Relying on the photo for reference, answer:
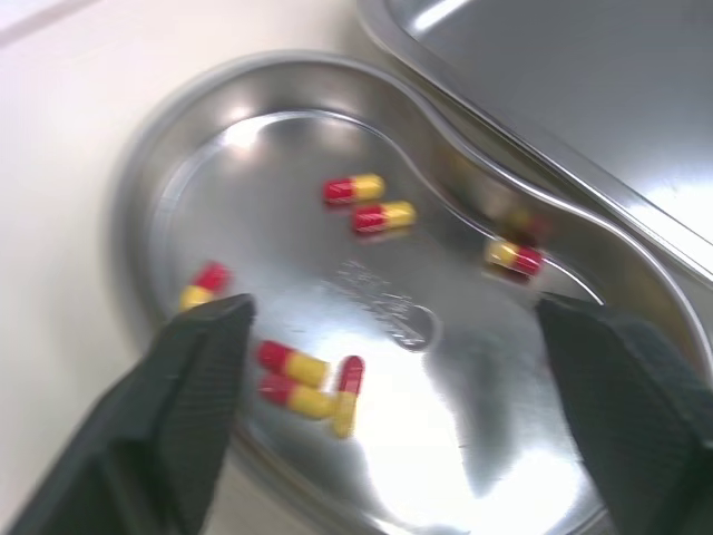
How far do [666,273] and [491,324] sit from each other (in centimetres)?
4.9

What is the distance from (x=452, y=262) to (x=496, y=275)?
0.01 meters

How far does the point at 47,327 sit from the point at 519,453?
0.457 ft

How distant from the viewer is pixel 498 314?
5.38 inches

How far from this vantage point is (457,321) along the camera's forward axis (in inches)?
5.34

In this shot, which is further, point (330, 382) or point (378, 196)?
point (378, 196)

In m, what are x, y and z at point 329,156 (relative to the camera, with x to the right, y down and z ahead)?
(-0.011, -0.041, 0.160)

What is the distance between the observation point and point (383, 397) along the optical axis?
0.408ft

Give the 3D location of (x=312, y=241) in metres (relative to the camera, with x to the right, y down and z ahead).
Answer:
(-0.016, -0.010, 0.147)

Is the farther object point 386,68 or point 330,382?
point 386,68

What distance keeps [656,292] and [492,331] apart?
0.05 m

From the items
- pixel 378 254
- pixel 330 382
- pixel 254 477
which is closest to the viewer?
pixel 254 477

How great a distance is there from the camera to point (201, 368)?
0.07 meters

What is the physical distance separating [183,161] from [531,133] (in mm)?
115

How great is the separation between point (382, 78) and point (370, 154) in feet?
0.09

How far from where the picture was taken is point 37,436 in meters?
0.11

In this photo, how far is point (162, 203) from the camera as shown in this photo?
0.14 m

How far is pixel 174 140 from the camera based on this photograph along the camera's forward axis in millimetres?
140

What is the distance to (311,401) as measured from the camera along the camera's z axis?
0.12m

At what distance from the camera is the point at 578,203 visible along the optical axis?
0.14 meters

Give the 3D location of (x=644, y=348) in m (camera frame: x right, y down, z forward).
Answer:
(0.044, 0.012, 0.067)

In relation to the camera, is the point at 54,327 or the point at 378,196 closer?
the point at 54,327

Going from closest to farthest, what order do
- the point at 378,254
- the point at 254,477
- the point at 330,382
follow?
the point at 254,477 < the point at 330,382 < the point at 378,254
